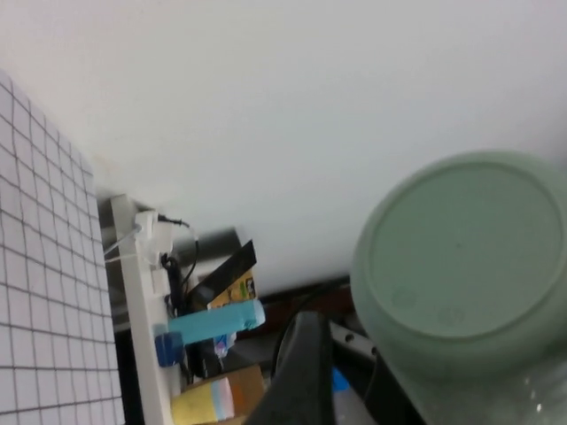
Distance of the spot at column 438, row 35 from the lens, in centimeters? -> Its depth is about 78.0 centimeters.
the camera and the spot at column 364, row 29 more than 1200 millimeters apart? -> No.
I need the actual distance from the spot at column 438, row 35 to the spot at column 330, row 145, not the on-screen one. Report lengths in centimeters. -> They're about 30.1 centimeters apart.
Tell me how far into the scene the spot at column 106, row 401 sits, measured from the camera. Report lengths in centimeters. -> 68.6 centimeters, roughly.
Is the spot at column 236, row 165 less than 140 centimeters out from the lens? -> Yes.
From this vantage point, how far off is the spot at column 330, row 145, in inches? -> Roughly 40.1 inches.
